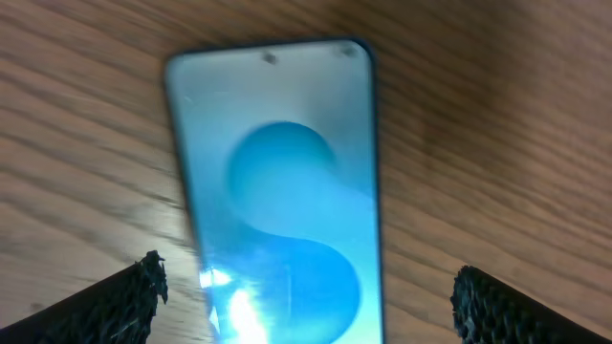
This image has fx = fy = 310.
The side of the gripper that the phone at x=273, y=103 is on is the left.
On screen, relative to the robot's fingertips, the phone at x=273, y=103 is higher.
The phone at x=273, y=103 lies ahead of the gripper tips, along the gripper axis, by 45 millimetres.
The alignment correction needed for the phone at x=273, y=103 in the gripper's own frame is 12 millimetres to the left and 44 millimetres up.
